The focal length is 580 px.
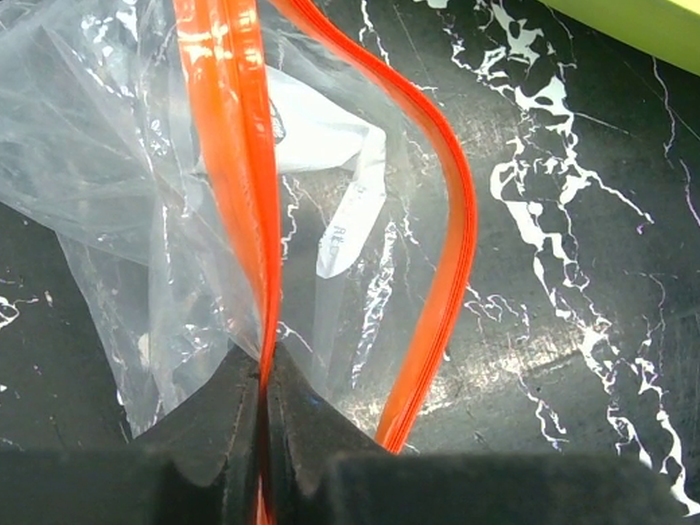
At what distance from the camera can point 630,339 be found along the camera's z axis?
336 millimetres

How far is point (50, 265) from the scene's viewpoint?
0.995 feet

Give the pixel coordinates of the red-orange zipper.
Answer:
(229, 131)

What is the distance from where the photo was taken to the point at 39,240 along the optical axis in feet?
0.995

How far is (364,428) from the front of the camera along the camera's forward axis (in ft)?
1.030

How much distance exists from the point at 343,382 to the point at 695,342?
193 millimetres

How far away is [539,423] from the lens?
1.079ft

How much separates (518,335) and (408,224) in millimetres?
86

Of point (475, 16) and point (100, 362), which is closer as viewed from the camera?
point (100, 362)

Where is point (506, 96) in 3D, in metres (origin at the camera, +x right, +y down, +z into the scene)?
(0.084, -0.091, 0.335)

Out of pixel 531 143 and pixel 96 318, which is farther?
pixel 531 143

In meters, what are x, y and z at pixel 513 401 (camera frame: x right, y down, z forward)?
(0.088, 0.076, 0.328)

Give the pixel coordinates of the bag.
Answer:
[102, 156]

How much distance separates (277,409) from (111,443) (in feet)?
0.821

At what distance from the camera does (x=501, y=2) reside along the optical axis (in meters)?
0.337

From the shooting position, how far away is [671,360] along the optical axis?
1.110 feet

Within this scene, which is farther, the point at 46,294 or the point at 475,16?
the point at 475,16

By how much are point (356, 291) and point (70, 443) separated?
178 millimetres

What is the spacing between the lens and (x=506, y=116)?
0.335 meters
